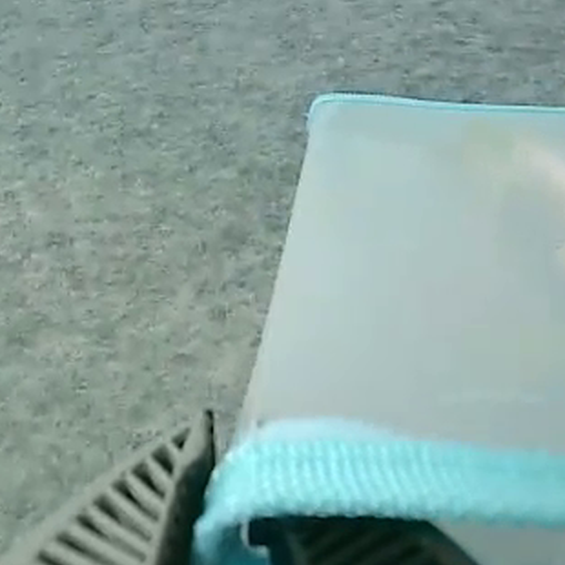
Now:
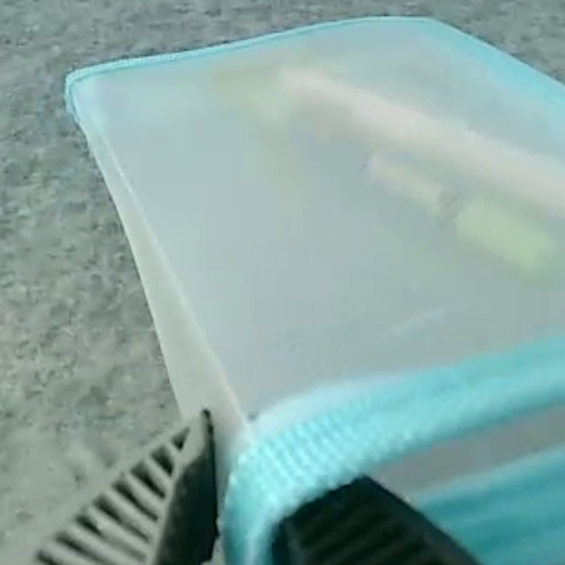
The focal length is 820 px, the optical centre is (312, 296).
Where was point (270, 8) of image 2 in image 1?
[553, 52]
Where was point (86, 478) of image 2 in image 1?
hidden
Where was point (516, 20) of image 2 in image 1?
out of view
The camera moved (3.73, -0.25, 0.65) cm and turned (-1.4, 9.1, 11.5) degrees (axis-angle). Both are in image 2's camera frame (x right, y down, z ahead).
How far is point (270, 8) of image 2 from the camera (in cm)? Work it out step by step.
In image 1: (553, 52)
Lens distortion: small
Without the rotation = (553, 52) rotated by (1.4, -9.1, -11.5) degrees = (365, 8)
Parallax in x = 365 - 270 = 95 px
Pixels from centre = 365 - 312 = 53 px
Depth = (focal length × move right - pixels from centre × move ahead) / parallax = (820 × 3.73 - 53 × 0.65) / 95 = (3058.6 - 34.45) / 95 = 3024.15 / 95 = 31.8 cm
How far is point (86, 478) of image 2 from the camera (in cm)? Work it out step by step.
In image 1: hidden, so can't triangulate
Depth ≈ 20.3 cm
